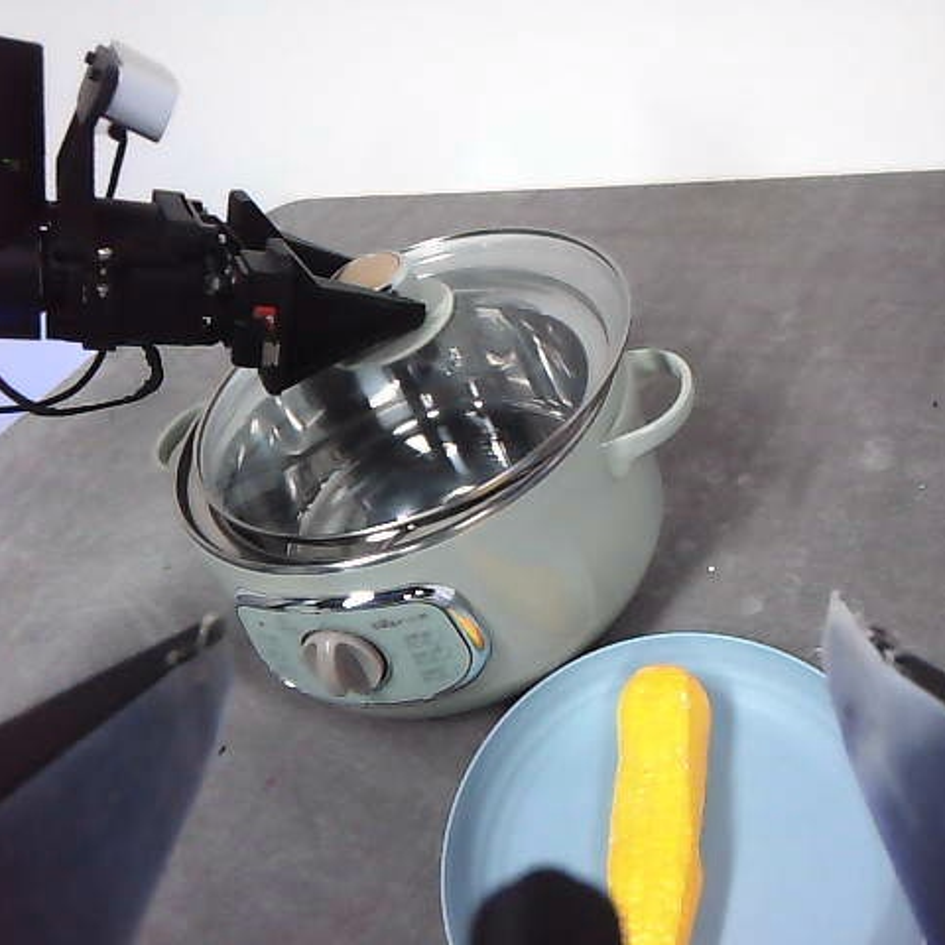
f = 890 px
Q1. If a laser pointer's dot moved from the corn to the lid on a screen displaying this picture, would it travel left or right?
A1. left

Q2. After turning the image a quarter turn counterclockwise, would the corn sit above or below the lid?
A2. above

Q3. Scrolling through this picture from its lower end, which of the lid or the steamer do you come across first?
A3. the steamer

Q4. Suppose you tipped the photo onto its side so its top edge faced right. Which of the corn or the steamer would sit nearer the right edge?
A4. the steamer

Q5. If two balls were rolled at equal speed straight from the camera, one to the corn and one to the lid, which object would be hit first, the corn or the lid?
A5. the corn

